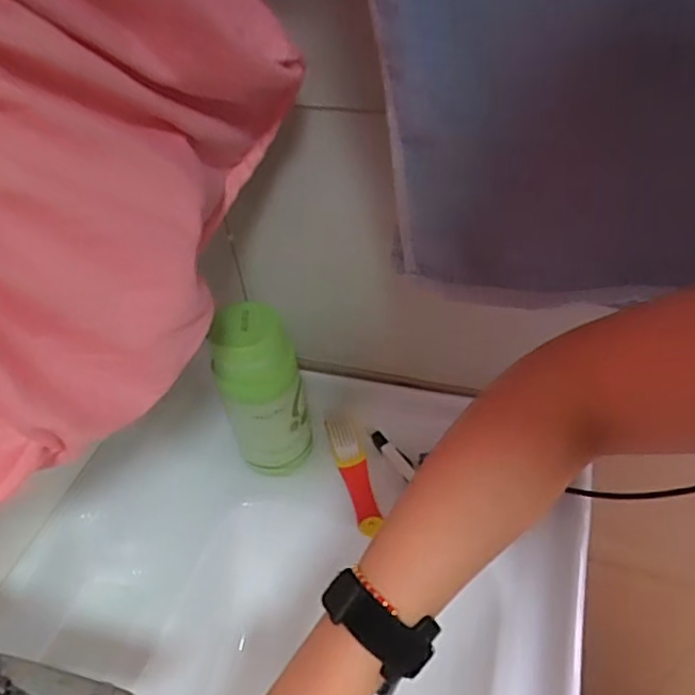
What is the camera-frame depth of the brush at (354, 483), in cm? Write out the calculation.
Edge pixels: (336, 417), (376, 533)
True span across the view ~ 12.5 cm
Span in the image = sqrt((376 - 336)**2 + (533 - 417)**2) = 123 px
Focal length ~ 610 px
Distance from the camera = focal length * true span / span in the image = 610 * 12.5 / 123 = 62.0 cm
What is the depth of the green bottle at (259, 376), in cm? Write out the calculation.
Edge pixels: (236, 302), (286, 472)
True span across the view ~ 17.3 cm
Span in the image = sqrt((286 - 236)**2 + (472 - 302)**2) = 177 px
Distance from the camera = focal length * true span / span in the image = 610 * 17.3 / 177 = 59.6 cm
